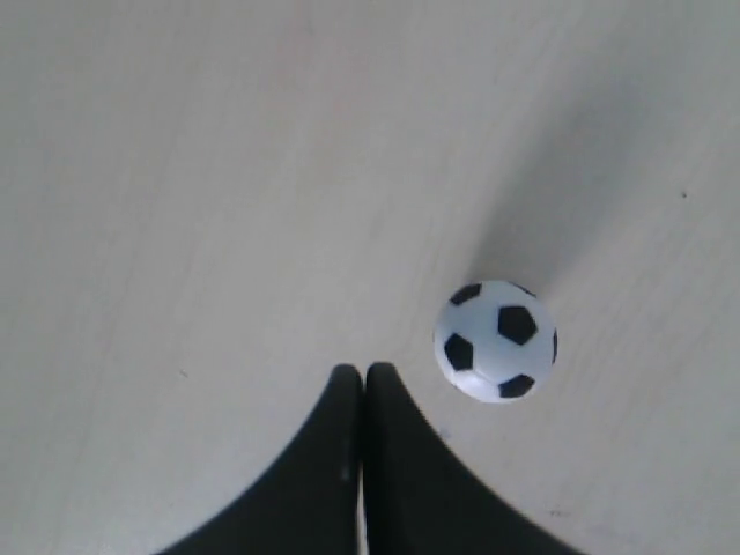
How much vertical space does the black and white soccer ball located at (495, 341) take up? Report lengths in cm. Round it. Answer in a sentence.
The black and white soccer ball located at (495, 341) stands 4 centimetres high.

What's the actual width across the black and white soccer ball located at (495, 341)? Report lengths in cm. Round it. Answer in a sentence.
The black and white soccer ball located at (495, 341) is approximately 3 centimetres in width.

